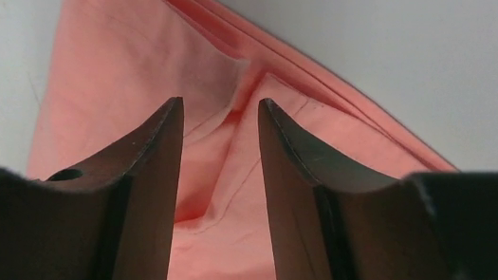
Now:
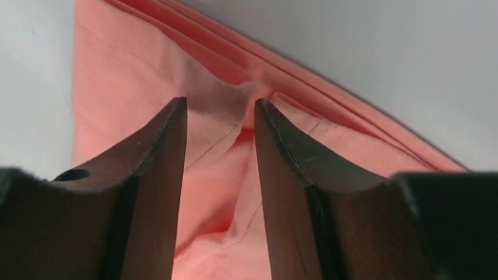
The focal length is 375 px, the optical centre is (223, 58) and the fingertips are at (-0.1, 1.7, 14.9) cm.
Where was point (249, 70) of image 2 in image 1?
[242, 49]
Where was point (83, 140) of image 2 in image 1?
[56, 118]
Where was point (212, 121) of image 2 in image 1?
[203, 100]
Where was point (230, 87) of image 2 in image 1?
[225, 67]
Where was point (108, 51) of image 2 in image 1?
[103, 22]
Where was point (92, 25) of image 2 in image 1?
out of view
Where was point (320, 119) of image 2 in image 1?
[307, 98]
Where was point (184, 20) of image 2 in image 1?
out of view
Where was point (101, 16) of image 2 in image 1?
out of view
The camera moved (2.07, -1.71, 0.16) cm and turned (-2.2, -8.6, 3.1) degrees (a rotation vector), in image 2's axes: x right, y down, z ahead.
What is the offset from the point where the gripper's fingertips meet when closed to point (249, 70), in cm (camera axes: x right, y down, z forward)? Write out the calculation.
Match in image 1: (242, 49)
Lens distortion: small
With the camera's turn undone = (242, 49) rotated by (2.2, 8.6, -3.1) degrees = (298, 32)
Disparity in x = 298 - 249 = 49 px
Pixels from centre = 298 - 223 = 75 px
Depth = (focal length · move right - pixels from centre · move ahead) / disparity = (375 · 2.07 - 75 · 0.16) / 49 = (776.25 - 12) / 49 = 764.25 / 49 = 15.6 cm
Right of the camera = (x - centre x) · depth / focal length = (249 - 223) · 15.6 / 375 = 1.1 cm
Down from the camera = (y - centre y) · depth / focal length = (70 - 58) · 15.6 / 375 = 0.5 cm
From the fingertips = (right, down, depth) - fingertips = (1.1, 0.5, 15.6) - (-0.1, 1.7, 14.9) = (1.2, -1.2, 0.7) cm
Between the fingers? maybe
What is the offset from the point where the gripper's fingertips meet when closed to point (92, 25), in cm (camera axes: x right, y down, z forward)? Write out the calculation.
Match in image 1: out of view, so can't triangulate
Estimated depth ≈ 16.4 cm
Right of the camera = (x - centre x) · depth / focal length = (92 - 223) · 16.4 / 375 = -5.7 cm
Down from the camera = (y - centre y) · depth / focal length = (25 - 58) · 16.4 / 375 = -1.4 cm
From the fingertips = (right, down, depth) - fingertips = (-5.7, -1.4, 16.4) - (-0.1, 1.7, 14.9) = (-5.6, -3.1, 1.5) cm
Between the fingers? no
